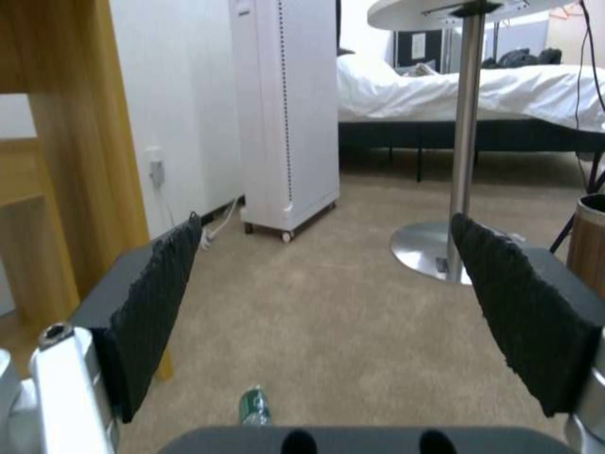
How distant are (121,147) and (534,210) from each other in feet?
6.35

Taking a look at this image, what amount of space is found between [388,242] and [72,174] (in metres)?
1.21

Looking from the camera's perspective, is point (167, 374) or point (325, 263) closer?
point (167, 374)

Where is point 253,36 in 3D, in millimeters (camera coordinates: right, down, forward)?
(-217, -625, 1350)

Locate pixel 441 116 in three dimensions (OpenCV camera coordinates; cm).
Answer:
(96.4, -56.5, 212.3)

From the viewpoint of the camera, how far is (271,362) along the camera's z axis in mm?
850

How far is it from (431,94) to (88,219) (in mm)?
2090

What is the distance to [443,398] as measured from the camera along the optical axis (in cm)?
71.7

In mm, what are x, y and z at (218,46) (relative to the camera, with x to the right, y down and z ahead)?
(-490, -785, 1789)

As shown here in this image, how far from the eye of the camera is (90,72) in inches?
25.47

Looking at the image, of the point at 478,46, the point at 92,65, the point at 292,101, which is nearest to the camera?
the point at 92,65

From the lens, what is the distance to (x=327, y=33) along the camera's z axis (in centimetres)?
158.6

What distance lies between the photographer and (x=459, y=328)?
919 mm

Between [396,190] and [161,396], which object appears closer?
[161,396]

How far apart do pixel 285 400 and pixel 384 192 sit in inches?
62.54

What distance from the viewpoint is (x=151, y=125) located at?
1.46 meters

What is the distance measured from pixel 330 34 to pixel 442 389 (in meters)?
1.38

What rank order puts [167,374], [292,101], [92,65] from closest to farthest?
[92,65] < [167,374] < [292,101]

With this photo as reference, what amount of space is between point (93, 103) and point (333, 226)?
3.924 feet

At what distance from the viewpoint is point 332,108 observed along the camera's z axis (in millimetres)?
1706

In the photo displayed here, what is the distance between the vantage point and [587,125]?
1733mm

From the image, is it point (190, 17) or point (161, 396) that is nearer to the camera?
point (161, 396)

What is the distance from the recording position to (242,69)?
4.650ft
